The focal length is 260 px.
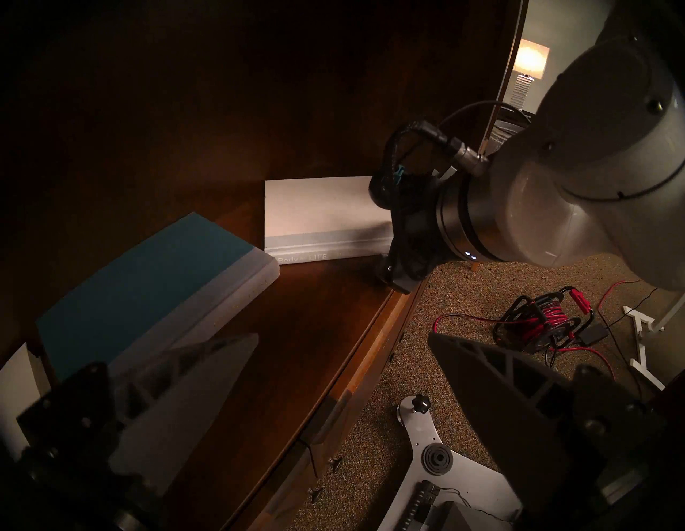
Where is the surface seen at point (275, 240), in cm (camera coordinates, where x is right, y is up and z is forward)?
(-8.6, 3.4, 33.6)

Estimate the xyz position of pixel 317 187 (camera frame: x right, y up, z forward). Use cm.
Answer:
(-4.1, 13.5, 43.8)

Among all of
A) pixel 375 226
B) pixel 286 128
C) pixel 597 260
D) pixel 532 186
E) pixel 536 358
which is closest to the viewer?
pixel 532 186

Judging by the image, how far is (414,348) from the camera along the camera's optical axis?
109.9 cm

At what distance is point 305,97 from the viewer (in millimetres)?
428

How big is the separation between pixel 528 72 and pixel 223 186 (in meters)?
2.624

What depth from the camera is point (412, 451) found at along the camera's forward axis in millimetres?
755

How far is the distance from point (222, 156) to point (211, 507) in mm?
392

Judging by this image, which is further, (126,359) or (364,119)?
(364,119)

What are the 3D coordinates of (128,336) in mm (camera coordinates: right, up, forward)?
(-196, -64, 211)

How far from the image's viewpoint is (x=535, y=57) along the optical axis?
1.609 meters

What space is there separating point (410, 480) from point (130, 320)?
0.847 m

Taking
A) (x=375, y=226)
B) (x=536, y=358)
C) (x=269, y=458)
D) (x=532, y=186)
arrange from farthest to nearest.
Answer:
1. (x=536, y=358)
2. (x=375, y=226)
3. (x=269, y=458)
4. (x=532, y=186)

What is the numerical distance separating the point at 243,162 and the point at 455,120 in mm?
332

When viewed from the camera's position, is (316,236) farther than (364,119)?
No

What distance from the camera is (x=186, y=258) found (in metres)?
0.285

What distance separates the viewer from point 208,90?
28.2 cm

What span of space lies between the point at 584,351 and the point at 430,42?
1.534 meters

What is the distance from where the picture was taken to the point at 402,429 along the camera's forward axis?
34.26 inches

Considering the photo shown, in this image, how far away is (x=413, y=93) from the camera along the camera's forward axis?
38.3 centimetres

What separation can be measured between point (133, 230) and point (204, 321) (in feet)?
0.523

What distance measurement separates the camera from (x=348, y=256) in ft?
1.124

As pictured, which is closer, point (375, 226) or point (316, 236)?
point (316, 236)
